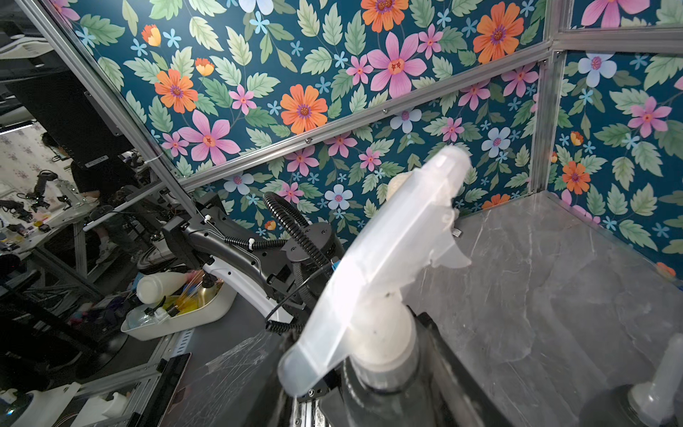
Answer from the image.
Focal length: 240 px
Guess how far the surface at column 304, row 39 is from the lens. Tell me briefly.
Somewhere near 21.0 in.
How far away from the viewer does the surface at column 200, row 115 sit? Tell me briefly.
Depth: 23.1 in.
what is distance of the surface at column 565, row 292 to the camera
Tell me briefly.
Maybe 20.4 in.
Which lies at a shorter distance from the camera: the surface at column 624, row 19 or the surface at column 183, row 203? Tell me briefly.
Closer: the surface at column 624, row 19
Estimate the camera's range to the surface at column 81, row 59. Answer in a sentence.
It's 19.4 in away.
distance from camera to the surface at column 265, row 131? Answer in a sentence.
The depth is 24.4 in.
